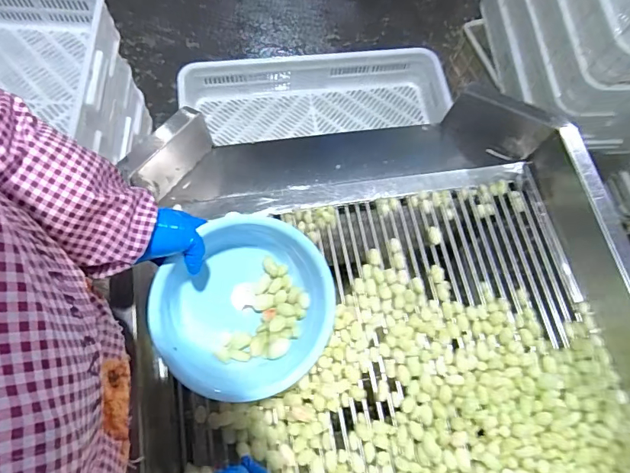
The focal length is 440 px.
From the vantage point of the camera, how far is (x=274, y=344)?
581 mm

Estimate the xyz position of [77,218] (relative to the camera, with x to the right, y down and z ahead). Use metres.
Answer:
(-0.211, -0.016, 0.391)

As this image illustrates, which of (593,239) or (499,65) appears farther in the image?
(499,65)

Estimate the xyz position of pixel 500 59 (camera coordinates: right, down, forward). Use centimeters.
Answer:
(51.2, -48.7, 121.6)

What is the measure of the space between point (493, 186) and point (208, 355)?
0.524 metres

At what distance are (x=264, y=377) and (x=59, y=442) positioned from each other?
1.162 feet

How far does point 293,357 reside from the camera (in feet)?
1.859

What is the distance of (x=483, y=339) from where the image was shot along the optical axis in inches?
25.35

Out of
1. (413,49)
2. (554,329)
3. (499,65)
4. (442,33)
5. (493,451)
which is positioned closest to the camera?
(493,451)

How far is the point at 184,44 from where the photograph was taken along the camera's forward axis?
4.927 ft

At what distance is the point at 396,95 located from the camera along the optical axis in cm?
104.8

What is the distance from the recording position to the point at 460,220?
72.3 cm

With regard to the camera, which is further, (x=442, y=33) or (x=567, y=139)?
(x=442, y=33)

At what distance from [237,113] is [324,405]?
71.4cm

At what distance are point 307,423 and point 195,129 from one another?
0.509 m

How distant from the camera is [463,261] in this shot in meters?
0.694

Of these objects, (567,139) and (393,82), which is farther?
(393,82)

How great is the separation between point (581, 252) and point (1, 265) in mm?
759

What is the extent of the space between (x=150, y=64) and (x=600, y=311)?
1.457 meters

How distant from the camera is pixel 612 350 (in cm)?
62.9

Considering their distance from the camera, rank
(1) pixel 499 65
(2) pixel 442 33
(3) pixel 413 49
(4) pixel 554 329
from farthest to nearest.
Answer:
1. (2) pixel 442 33
2. (1) pixel 499 65
3. (3) pixel 413 49
4. (4) pixel 554 329

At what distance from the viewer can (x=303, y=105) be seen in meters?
1.043

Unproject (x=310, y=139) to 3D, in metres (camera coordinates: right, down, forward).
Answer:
(-0.009, -0.178, 0.814)
